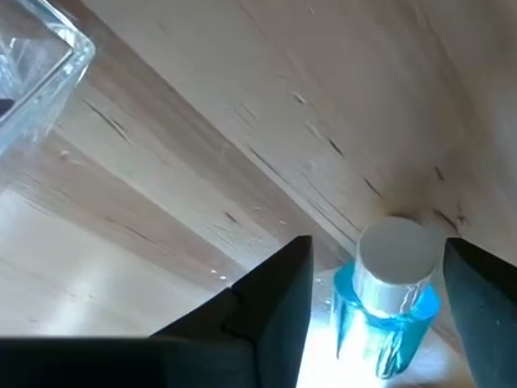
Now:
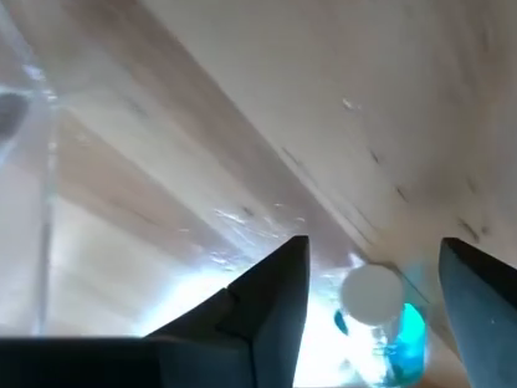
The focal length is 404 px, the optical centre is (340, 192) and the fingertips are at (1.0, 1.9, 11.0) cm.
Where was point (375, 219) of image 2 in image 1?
[352, 215]
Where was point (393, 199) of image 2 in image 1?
[365, 193]
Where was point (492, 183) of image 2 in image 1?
[460, 171]
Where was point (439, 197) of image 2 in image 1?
[410, 187]
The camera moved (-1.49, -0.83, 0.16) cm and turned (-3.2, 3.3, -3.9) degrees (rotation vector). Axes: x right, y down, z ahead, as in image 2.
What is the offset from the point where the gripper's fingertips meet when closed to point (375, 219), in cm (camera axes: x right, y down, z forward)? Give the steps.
Same point in image 1: (352, 215)
Lens distortion: small
With the camera's turn undone = (352, 215) rotated by (3.2, -3.3, 3.9) degrees = (328, 192)
Shift in x = 328 - 375 = -47 px
Pixels from centre = 328 - 340 = -12 px
Depth = (focal length × move right - pixels from centre × move ahead) / shift = (404 × (-1.49) - (-12) × 0.16) / (-47) = (-601.96 - (-1.92)) / (-47) = -600.04 / (-47) = 12.8 cm
Right of the camera = (x - centre x) × depth / focal length = (375 - 340) × 12.8 / 404 = 1.1 cm
Down from the camera = (y - centre y) × depth / focal length = (219 - 192) × 12.8 / 404 = 0.9 cm
Offset = (right, down, depth) - fingertips = (1.1, 0.9, 12.8) - (1.0, 1.9, 11.0) = (0.1, -1.0, 1.8) cm
Is that point where the fingertips would close? no
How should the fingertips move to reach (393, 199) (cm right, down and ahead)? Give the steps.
Same point in image 1: (365, 193)
Lens distortion: small
With the camera's turn undone = (365, 193) rotated by (3.2, -3.3, 3.9) degrees = (342, 171)
Shift in x = 342 - 393 = -51 px
Pixels from centre = 342 - 340 = 2 px
Depth = (focal length × move right - pixels from centre × move ahead) / shift = (404 × (-1.49) - 2 × 0.16) / (-51) = (-601.96 - 0.32) / (-51) = -602.28 / (-51) = 11.8 cm
Right of the camera = (x - centre x) × depth / focal length = (393 - 340) × 11.8 / 404 = 1.5 cm
Down from the camera = (y - centre y) × depth / focal length = (199 - 192) × 11.8 / 404 = 0.2 cm
Offset = (right, down, depth) - fingertips = (1.5, 0.2, 11.8) - (1.0, 1.9, 11.0) = (0.5, -1.7, 0.8) cm
Is that point where the fingertips would close? maybe
